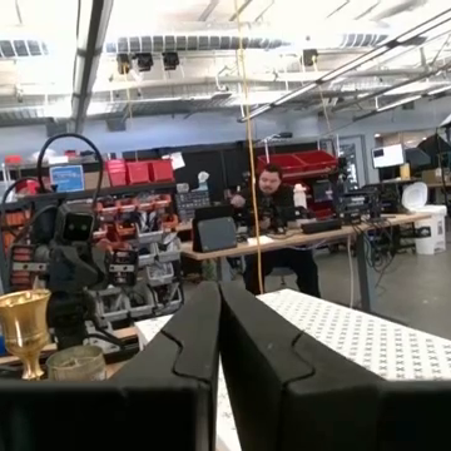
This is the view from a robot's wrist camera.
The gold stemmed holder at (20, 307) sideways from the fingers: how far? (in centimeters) Probably 9.3 cm to the left.
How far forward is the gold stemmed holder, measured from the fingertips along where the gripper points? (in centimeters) 8.7 cm in the pointing direction.
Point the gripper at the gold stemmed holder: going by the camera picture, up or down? Down, in the image.
